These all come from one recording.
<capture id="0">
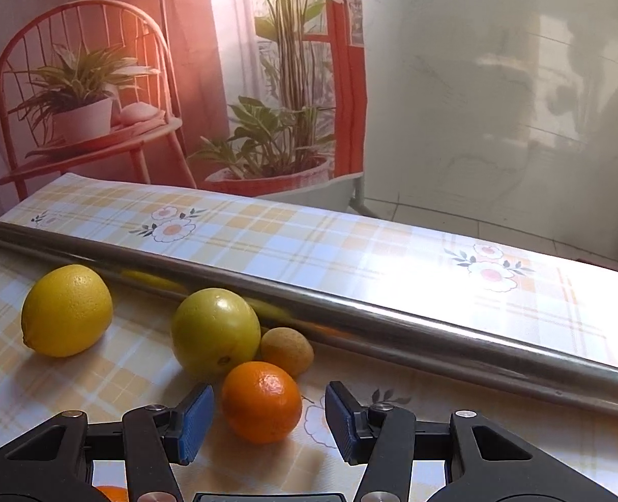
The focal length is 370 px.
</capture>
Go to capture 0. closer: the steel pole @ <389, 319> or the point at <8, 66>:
the steel pole @ <389, 319>
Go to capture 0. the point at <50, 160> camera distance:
71.9 cm
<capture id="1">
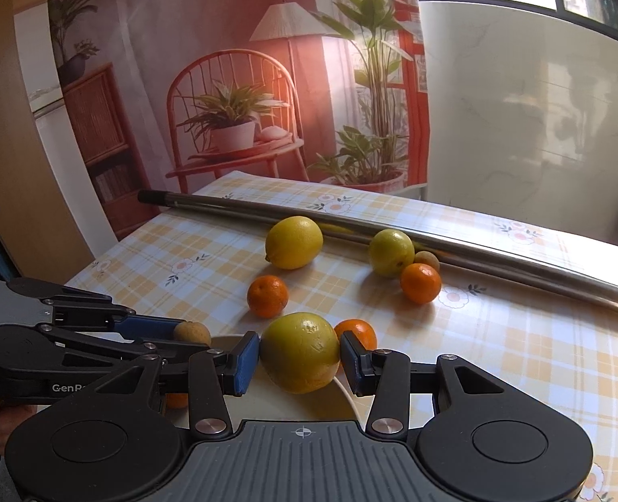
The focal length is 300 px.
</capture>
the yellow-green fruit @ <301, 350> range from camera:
12.7 cm
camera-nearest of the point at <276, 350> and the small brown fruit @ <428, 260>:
the point at <276, 350>
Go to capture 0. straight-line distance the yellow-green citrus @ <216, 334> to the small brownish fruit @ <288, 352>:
3.6 cm
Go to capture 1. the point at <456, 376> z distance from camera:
7.3 cm
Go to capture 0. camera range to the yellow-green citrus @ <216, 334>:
17.1 cm
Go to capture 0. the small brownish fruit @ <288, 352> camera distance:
18.1 cm
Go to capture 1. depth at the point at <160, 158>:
86.2 cm
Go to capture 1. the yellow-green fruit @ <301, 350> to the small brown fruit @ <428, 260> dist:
19.7 cm
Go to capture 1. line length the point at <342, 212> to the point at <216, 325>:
24.0 cm
